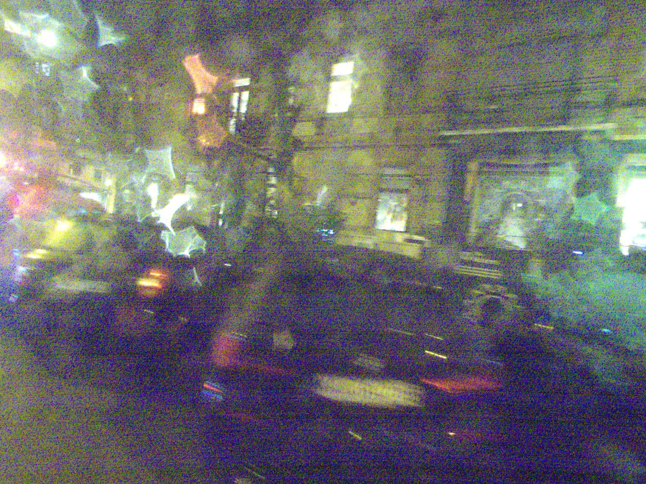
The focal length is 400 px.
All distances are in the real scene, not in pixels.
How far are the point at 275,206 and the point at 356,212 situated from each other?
13.1 feet

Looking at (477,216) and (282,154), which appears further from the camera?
(477,216)

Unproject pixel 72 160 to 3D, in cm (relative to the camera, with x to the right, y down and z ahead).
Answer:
(-1028, -322, 1677)

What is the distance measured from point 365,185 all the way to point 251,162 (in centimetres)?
500

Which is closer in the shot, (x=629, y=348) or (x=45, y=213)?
(x=629, y=348)

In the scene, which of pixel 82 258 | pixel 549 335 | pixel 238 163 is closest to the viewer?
pixel 549 335

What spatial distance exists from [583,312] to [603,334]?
14.6 inches

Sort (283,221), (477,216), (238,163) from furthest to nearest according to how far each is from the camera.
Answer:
(238,163) → (477,216) → (283,221)

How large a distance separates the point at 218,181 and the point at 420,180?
855 centimetres

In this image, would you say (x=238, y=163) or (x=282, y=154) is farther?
(x=238, y=163)

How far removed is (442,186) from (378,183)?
212 centimetres

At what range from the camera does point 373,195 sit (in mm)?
12519

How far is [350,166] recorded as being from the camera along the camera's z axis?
1311 cm

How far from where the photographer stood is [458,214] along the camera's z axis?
11.0 metres

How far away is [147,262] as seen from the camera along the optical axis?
406 centimetres

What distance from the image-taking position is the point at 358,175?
11.9 metres

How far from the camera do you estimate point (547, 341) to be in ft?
10.4

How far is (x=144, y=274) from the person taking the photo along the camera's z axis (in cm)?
396

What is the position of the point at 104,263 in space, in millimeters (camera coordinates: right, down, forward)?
(-2118, 203, 3925)

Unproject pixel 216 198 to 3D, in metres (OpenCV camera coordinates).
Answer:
(-4.33, -1.71, 16.48)

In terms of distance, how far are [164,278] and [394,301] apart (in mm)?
2717

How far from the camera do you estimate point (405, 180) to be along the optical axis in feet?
41.7

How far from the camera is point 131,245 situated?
4.12m
